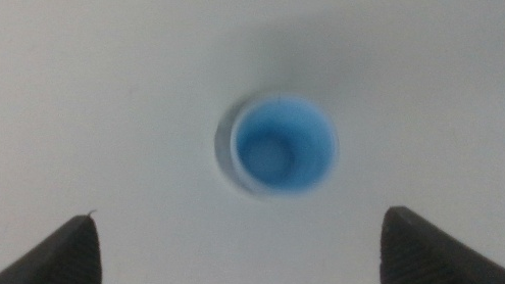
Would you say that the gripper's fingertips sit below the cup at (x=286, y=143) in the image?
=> Yes.
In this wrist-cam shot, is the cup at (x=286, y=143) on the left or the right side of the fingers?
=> Right.
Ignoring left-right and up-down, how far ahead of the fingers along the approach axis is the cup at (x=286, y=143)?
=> Around 0.248 m to go.
